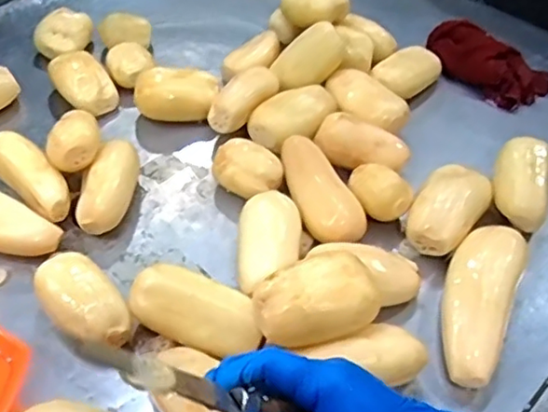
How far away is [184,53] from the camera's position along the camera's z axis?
1062 mm

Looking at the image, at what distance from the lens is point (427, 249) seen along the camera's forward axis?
2.465 ft

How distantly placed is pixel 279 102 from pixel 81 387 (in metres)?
0.454

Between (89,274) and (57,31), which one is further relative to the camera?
(57,31)

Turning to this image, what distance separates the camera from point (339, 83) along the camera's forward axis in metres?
0.919

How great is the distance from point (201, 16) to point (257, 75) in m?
0.368

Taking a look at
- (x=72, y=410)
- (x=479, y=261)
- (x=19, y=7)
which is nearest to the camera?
(x=72, y=410)

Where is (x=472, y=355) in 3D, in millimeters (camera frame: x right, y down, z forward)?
(202, 152, 635)

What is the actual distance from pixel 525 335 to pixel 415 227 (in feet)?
0.555

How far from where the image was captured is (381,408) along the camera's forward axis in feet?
1.128

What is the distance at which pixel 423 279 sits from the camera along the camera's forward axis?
29.45 inches

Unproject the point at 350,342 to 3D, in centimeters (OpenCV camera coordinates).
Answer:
(7.5, 13.3, 60.7)

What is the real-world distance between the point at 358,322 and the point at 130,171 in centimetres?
37.3

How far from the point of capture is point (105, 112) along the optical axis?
924 millimetres

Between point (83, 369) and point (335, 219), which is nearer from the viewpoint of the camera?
point (83, 369)

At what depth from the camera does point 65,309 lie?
651mm

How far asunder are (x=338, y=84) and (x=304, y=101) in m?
0.077

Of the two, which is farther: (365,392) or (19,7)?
(19,7)

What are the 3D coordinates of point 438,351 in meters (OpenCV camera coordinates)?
(0.176, 0.156, 0.668)

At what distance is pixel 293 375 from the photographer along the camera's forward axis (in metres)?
0.351

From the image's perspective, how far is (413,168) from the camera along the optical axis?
89.1cm

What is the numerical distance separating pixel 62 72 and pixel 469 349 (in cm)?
68.0

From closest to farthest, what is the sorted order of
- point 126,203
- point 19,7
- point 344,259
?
point 344,259
point 126,203
point 19,7
